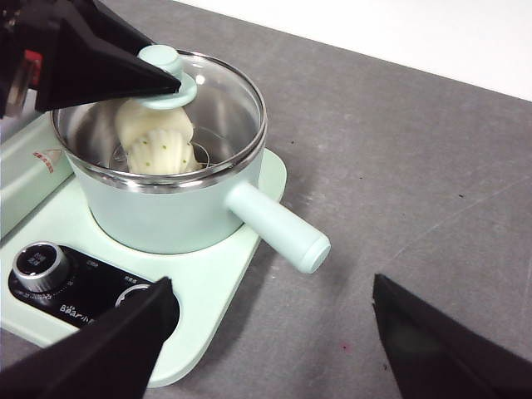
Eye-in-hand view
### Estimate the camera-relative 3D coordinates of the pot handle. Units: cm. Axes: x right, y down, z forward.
(1.1, 2.5, 25.9)

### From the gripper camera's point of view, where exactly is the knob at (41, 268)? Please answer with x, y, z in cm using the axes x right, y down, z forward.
(-16.5, 5.0, 26.9)

